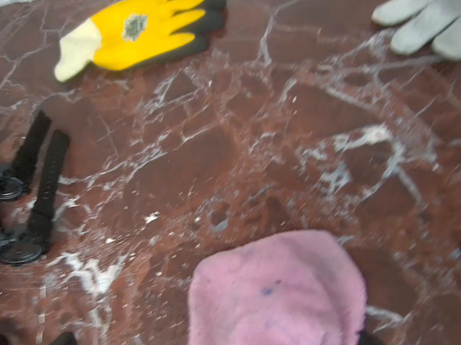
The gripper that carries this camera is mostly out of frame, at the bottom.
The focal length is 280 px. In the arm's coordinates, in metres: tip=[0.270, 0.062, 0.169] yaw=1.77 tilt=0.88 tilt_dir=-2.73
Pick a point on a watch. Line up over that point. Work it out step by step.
Watch: pixel (0, 181)
Spot straight below the gripper: (256, 326)
Gap right in the picture ≈ -0.288 m
Gap up in the picture ≈ 0.134 m
Picture right, in the arm's axes = (cos(yaw), sin(yaw)) = (cos(1.77), sin(1.77)) = (-0.198, 0.980)
Picture up, in the arm's axes = (-sin(yaw), cos(yaw)) = (-0.980, -0.198)
Move = gap right · picture right + gap up · picture up = -0.288 · (-0.198, 0.980) + 0.134 · (-0.980, -0.198) = (-0.074, -0.309) m
Target = tip + move = (0.270, 0.062) + (-0.074, -0.309) = (0.196, -0.247) m
Length of the move = √((-0.074)² + (-0.309)²) = 0.318 m
Already lined up (within 0.02 m)? 0.318 ≥ 0.02, so no
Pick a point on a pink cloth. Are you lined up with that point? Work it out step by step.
Pink cloth: pixel (277, 294)
Spot straight below the gripper: (256, 326)
Gap right in the picture ≈ 0.016 m
Gap up in the picture ≈ 0.020 m
Picture right, in the arm's axes = (cos(yaw), sin(yaw)) = (cos(1.77), sin(1.77)) = (-0.198, 0.980)
Picture up, in the arm's axes = (-sin(yaw), cos(yaw)) = (-0.980, -0.198)
Move = gap right · picture right + gap up · picture up = 0.016 · (-0.198, 0.980) + 0.020 · (-0.980, -0.198) = (-0.023, 0.012) m
Target = tip + move = (0.270, 0.062) + (-0.023, 0.012) = (0.247, 0.074) m
Length of the move = √((-0.023)² + 0.012²) = 0.026 m
Lined up (within 0.02 m)? 0.026 ≥ 0.02, so no
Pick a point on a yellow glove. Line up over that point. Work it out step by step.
Yellow glove: pixel (151, 27)
Spot straight below the gripper: (256, 326)
Gap right in the picture ≈ -0.122 m
Gap up in the picture ≈ 0.321 m
Picture right, in the arm's axes = (cos(yaw), sin(yaw)) = (cos(1.77), sin(1.77)) = (-0.198, 0.980)
Picture up, in the arm's axes = (-sin(yaw), cos(yaw)) = (-0.980, -0.198)
Move = gap right · picture right + gap up · picture up = -0.122 · (-0.198, 0.980) + 0.321 · (-0.980, -0.198) = (-0.290, -0.183) m
Target = tip + move = (0.270, 0.062) + (-0.290, -0.183) = (-0.020, -0.121) m
Length of the move = √((-0.290)² + (-0.183)²) = 0.343 m
Already lined up (within 0.02 m)? 0.343 ≥ 0.02, so no
